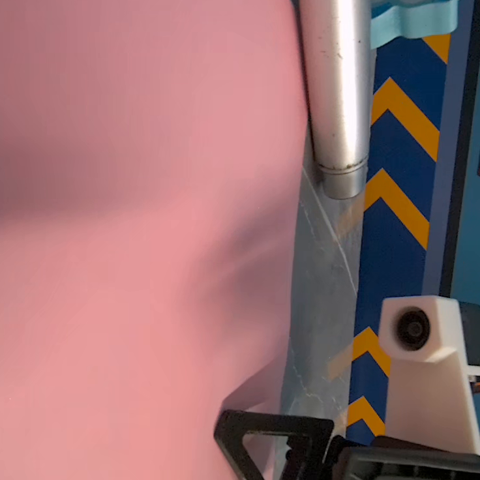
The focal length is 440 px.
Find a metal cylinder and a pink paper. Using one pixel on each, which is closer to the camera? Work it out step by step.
Metal cylinder: at (345, 35), depth ≈ 21.5 cm
Pink paper: at (137, 92), depth ≈ 13.5 cm
Depths: 13.5 < 21.5
Answer: pink paper
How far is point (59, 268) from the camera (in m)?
0.120
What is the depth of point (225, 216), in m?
0.191
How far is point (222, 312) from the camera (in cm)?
20.0
